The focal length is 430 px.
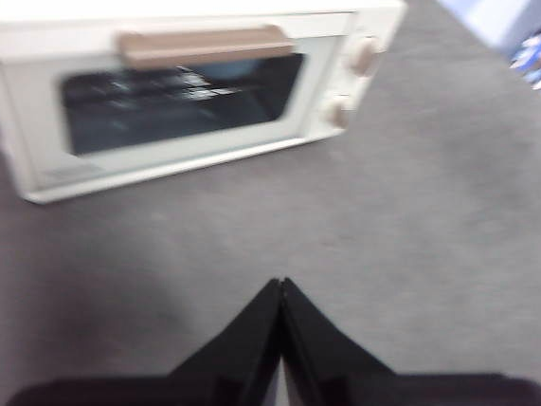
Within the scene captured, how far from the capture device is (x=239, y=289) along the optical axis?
1.366ft

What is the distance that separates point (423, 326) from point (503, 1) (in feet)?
4.263

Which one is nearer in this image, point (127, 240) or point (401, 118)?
point (127, 240)

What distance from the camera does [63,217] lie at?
0.414 m

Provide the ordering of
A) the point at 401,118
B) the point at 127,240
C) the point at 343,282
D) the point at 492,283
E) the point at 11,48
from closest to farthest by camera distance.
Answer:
the point at 11,48 → the point at 127,240 → the point at 343,282 → the point at 492,283 → the point at 401,118

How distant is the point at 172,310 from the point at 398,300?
0.236 meters

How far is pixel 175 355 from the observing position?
36.6 centimetres

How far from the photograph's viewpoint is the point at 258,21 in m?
0.345

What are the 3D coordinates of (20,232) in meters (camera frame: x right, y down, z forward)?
(-0.225, 0.027, 0.394)

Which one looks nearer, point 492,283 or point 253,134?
point 253,134

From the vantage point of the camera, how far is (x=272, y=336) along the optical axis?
104 millimetres

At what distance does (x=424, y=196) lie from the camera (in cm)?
56.4

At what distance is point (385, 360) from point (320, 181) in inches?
8.64

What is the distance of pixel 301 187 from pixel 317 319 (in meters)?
0.418

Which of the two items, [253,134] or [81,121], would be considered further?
[253,134]

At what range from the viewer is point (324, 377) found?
2.94 inches

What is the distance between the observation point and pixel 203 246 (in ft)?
1.426

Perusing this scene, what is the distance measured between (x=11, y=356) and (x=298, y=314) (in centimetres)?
32.2

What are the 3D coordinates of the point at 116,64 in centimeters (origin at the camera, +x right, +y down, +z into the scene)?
(-11.4, -10.2, 32.2)

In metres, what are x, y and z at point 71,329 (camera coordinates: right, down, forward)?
(-0.163, 0.104, 0.357)

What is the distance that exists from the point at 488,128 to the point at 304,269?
0.450 metres

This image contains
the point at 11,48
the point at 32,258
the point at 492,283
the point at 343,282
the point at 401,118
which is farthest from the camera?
the point at 401,118

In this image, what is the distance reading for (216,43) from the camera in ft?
1.058
